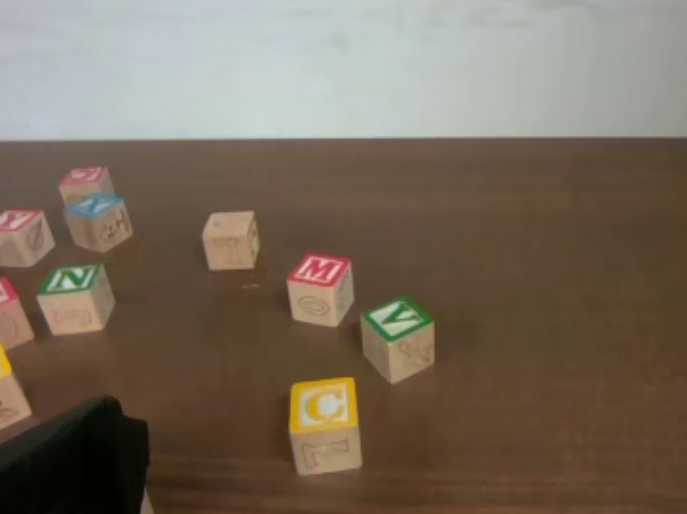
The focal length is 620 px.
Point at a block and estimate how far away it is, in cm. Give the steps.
Pixel: (327, 448)
Edges: (319, 382), (329, 471)
Apparent size = sqrt((329 - 319)^2 + (471 - 382)^2) = 90 px
True size: about 4.0 cm
Distance from the camera = focal length * true size / apparent size = 620 * 4.0 / 90 = 27.6 cm
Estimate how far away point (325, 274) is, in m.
0.373
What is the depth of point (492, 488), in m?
0.279
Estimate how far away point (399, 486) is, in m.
0.281
